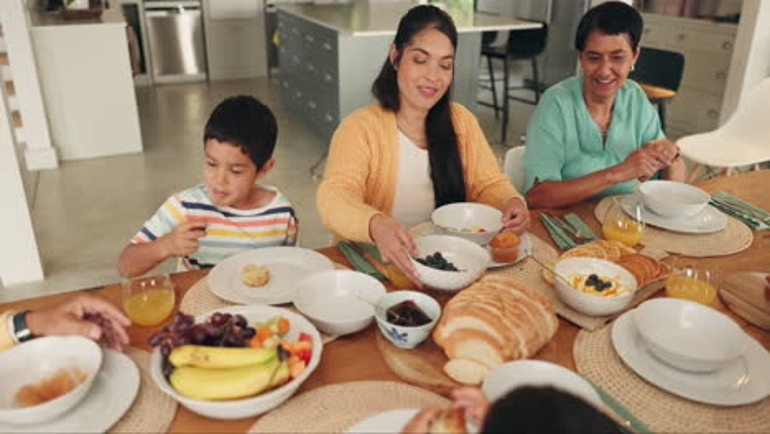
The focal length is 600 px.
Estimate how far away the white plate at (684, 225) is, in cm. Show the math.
Edge pixels: (622, 209), (727, 222)
Real span ≈ 29.4 cm
Apparent span = √((727 - 622)² + (222 - 209)²) = 106 px
Distance = focal length · real span / apparent span = 600 · 29.4 / 106 = 166.4 cm
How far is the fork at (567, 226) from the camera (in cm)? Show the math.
Edge pixels: (544, 213), (585, 241)
Real span ≈ 13.6 cm
Apparent span = √((585 - 544)² + (241 - 213)²) = 50 px
Distance = focal length · real span / apparent span = 600 · 13.6 / 50 = 163.2 cm
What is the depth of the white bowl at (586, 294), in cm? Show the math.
Edge pixels: (553, 285), (637, 285)
Real span ≈ 17.3 cm
Apparent span = 637 - 553 = 84 px
Distance = focal length · real span / apparent span = 600 · 17.3 / 84 = 123.6 cm
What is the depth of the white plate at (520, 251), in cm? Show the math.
Edge pixels: (490, 257), (531, 244)
Real span ≈ 10.6 cm
Apparent span = √((531 - 490)² + (257 - 244)²) = 43 px
Distance = focal length · real span / apparent span = 600 · 10.6 / 43 = 147.9 cm
